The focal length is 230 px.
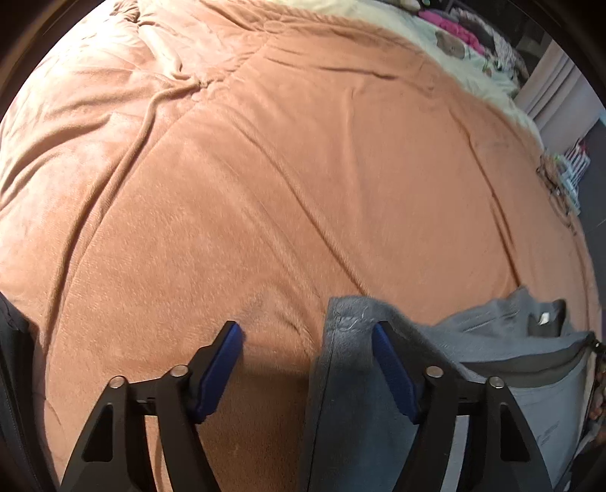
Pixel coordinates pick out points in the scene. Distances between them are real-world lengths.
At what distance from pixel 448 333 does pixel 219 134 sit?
0.827ft

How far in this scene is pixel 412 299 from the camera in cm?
14.9

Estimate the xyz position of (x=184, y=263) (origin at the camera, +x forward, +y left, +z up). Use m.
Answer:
(0.128, 0.072, -0.001)

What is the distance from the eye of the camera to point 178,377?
66 millimetres

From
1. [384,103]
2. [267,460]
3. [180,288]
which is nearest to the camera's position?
[267,460]

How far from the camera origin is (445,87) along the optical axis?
361 mm

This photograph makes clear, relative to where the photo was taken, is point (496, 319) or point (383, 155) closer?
point (496, 319)

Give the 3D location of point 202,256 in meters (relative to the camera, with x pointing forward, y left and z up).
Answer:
(0.132, 0.062, 0.004)

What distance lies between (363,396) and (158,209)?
18.0cm

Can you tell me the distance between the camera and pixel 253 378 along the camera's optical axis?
0.359 feet

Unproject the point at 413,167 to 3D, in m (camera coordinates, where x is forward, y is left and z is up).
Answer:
(0.211, -0.114, 0.099)

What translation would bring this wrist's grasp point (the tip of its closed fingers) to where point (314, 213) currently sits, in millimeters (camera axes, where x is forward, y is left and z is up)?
(28, -7, 68)

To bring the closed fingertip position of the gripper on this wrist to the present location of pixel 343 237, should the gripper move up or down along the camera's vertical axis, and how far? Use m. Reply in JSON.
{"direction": "up", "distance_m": 0.052}

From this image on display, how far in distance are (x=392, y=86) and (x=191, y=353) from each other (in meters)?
0.461

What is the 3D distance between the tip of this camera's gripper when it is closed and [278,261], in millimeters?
39

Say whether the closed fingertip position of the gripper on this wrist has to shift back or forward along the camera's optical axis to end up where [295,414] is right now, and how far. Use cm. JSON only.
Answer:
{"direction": "back", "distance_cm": 2.5}

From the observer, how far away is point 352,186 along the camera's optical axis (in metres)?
0.179

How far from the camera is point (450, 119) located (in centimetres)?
29.8

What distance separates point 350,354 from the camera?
0.121 m

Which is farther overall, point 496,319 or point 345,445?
point 496,319

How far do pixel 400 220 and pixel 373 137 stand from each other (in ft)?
0.350

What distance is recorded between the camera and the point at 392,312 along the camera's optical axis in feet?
0.448

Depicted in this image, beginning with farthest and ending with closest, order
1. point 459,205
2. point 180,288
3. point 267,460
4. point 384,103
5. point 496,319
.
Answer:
point 384,103, point 459,205, point 496,319, point 180,288, point 267,460

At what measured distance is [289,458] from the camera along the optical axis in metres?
0.093

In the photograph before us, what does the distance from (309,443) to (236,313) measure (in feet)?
0.276

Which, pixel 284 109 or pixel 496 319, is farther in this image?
pixel 284 109

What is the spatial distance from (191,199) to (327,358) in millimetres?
137
